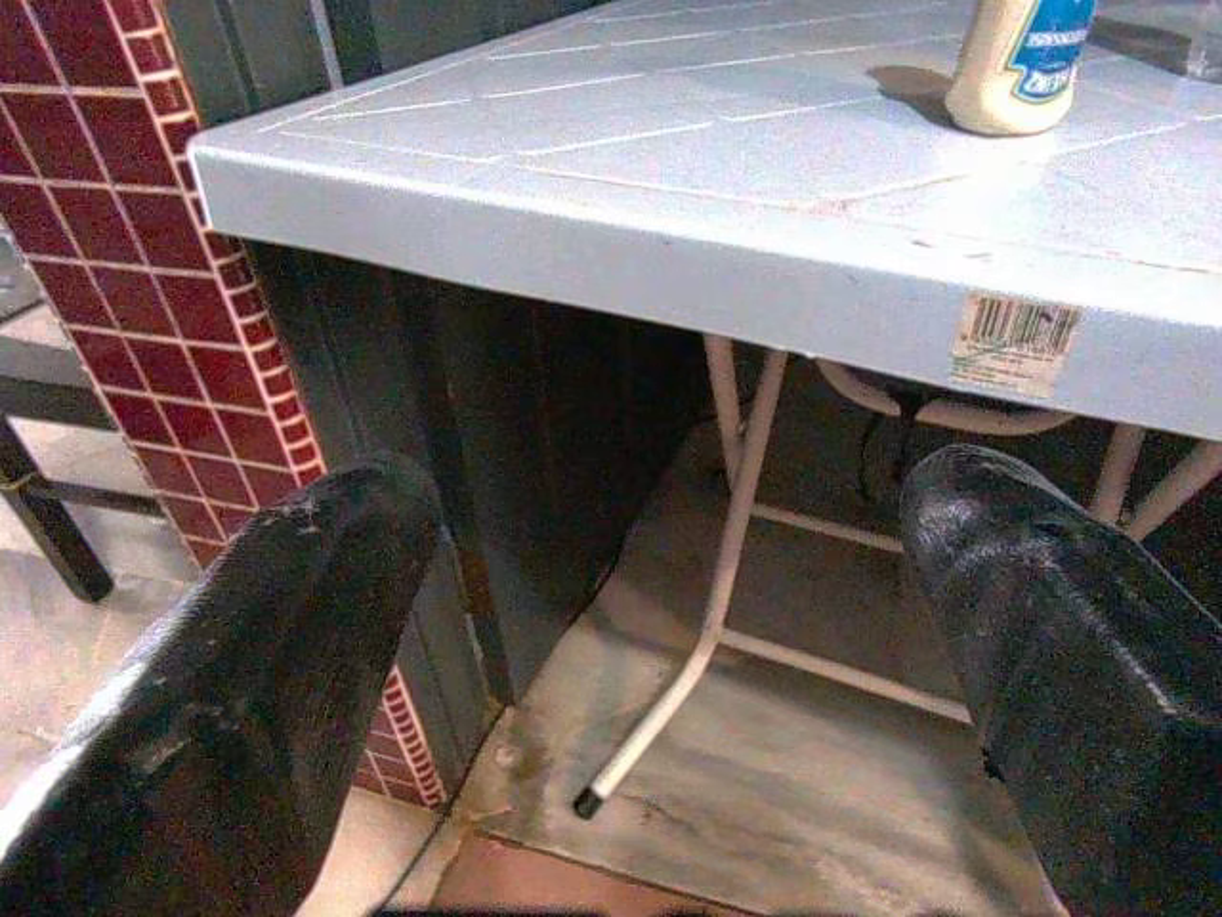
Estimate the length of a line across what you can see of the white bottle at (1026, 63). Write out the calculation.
True span ~ 5.0 cm
Opposite edges: (964, 49), (1073, 75)
Apparent span = sqrt((1073 - 964)**2 + (75 - 49)**2) = 112 px
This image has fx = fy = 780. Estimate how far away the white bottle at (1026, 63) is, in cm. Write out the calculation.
Distance = focal length * true span / apparent span = 780 * 5.0 / 112 = 34.8 cm
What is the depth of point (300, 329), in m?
0.48
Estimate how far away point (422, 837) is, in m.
0.84
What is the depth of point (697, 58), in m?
0.51
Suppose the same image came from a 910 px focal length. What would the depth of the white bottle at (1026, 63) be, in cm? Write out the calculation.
Distance = focal length * true span / apparent span = 910 * 5.0 / 112 = 40.6 cm
